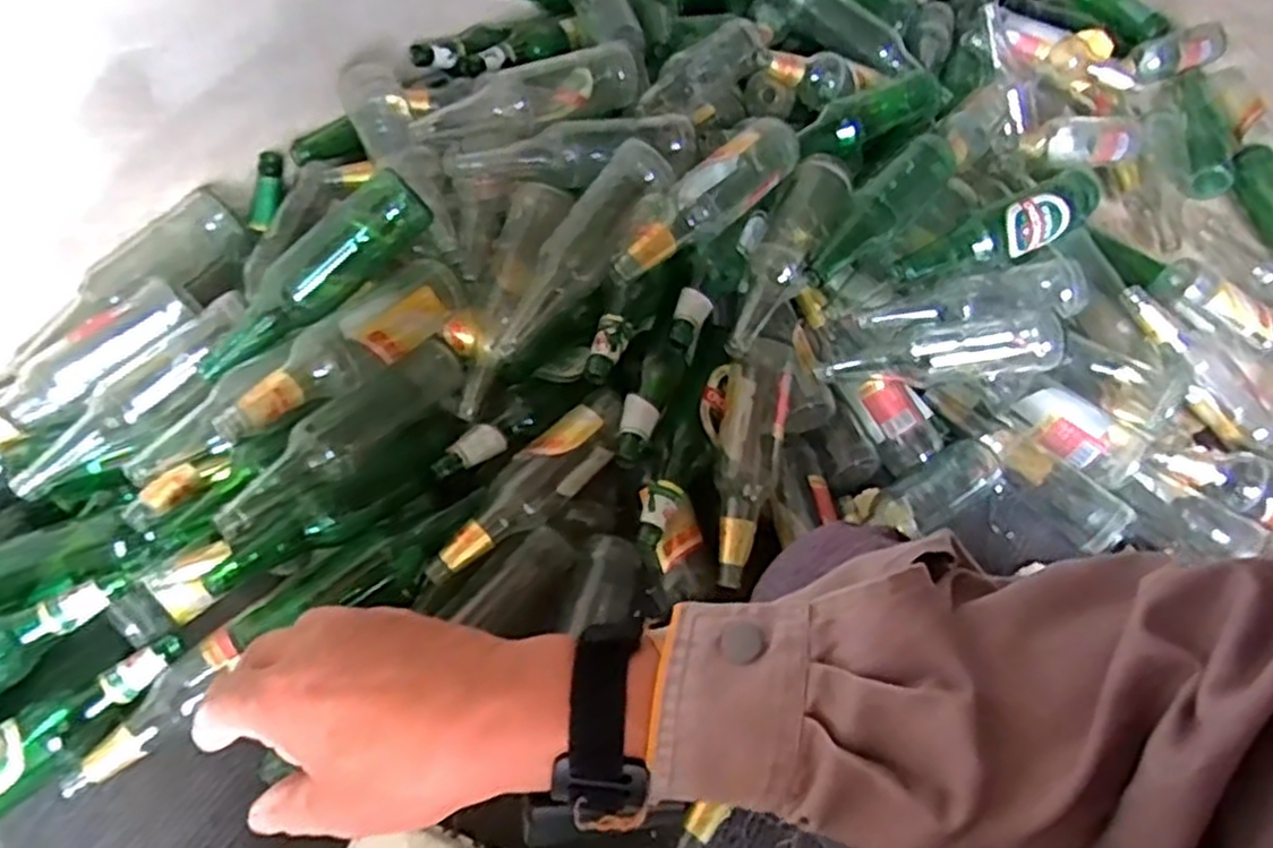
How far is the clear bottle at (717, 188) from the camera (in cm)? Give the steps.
Endpoints: (613, 270), (794, 131)
Actual size ~ 24.0 cm
Size in the image = sqrt((794 - 613)**2 + (270 - 131)**2) = 228 px
Focal length ~ 810 px
Depth = focal length * actual size / size in the image = 810 * 24.0 / 228 = 85.3 cm
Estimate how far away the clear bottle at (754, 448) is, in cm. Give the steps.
Endpoints: (769, 338), (726, 588)
Actual size ~ 27.2 cm
Size in the image = sqrt((769 - 726)**2 + (588 - 338)**2) = 254 px
Depth = focal length * actual size / size in the image = 810 * 27.2 / 254 = 86.7 cm
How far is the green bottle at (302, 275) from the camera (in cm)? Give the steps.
Endpoints: (200, 367), (417, 194)
Actual size ~ 27.7 cm
Size in the image = sqrt((417 - 200)**2 + (367 - 194)**2) = 278 px
Depth = focal length * actual size / size in the image = 810 * 27.7 / 278 = 80.7 cm
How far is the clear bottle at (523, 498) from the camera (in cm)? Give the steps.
Endpoints: (427, 570), (621, 413)
Actual size ~ 26.1 cm
Size in the image = sqrt((621 - 427)**2 + (570 - 413)**2) = 250 px
Depth = focal length * actual size / size in the image = 810 * 26.1 / 250 = 84.6 cm
